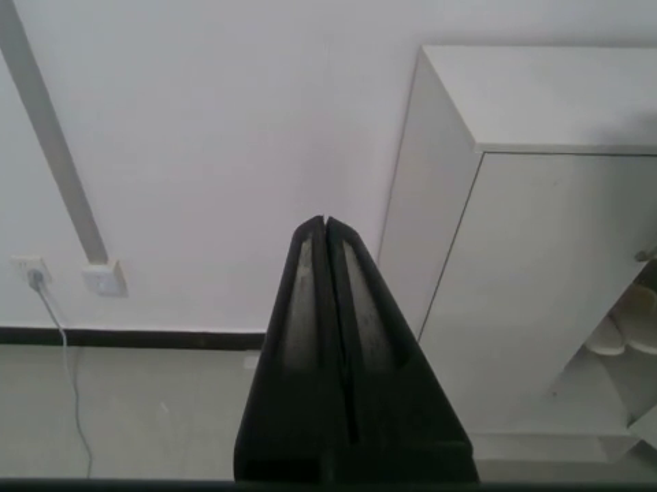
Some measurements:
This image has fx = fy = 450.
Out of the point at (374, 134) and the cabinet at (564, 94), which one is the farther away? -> the point at (374, 134)
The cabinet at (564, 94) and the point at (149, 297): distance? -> roughly 32.4 inches
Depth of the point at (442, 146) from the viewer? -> roughly 20.5 inches
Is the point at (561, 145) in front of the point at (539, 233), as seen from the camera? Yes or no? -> yes
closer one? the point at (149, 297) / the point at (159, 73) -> the point at (159, 73)
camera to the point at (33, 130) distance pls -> roughly 25.1 inches
